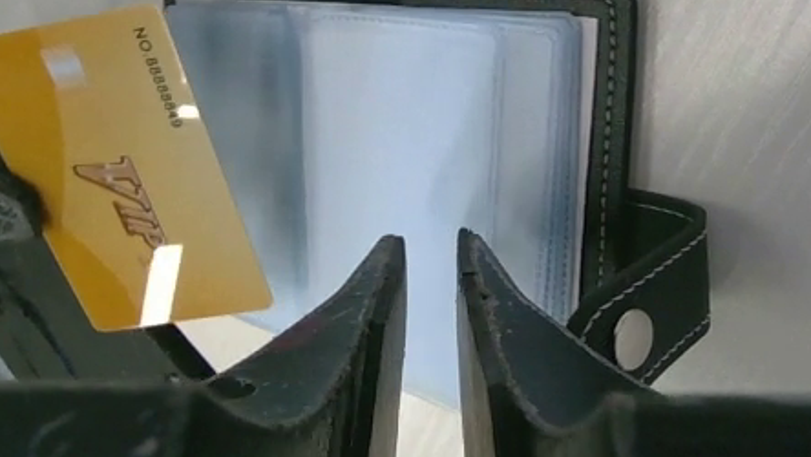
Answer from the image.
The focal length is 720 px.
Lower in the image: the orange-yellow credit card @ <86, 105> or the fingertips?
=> the fingertips
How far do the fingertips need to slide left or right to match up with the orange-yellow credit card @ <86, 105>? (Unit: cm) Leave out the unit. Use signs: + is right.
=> -8.4
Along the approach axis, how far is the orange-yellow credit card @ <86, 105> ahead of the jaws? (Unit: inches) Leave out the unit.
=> 1.6
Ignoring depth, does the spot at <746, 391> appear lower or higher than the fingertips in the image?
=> lower
